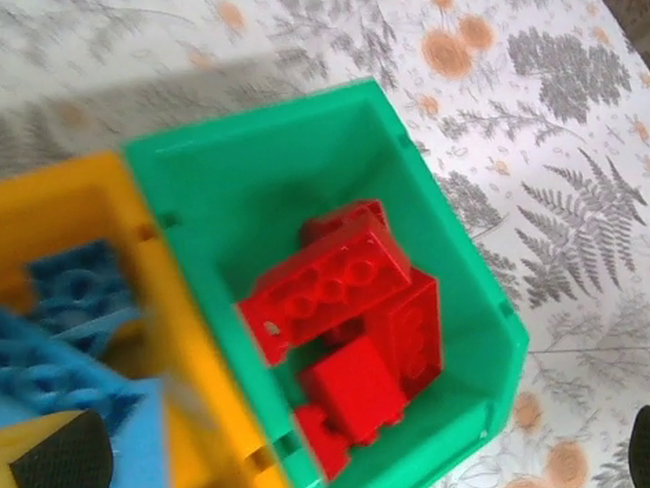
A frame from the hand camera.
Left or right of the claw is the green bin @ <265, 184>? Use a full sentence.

Compared with the jaws, the green bin @ <265, 184> is off to the left.

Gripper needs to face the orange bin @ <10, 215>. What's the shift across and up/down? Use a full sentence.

The lateral and vertical move bringing the gripper in line with the orange bin @ <10, 215> is 119 mm to the left and 1 mm up.

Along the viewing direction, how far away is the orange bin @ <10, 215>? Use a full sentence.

Looking through the camera, the orange bin @ <10, 215> is about 178 mm away.

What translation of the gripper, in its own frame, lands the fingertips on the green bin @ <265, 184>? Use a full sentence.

The hand-frame displacement from the fingertips to the green bin @ <265, 184> is 50 mm to the left, 22 mm down and 186 mm forward.

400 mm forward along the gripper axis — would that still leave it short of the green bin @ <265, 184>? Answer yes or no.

no

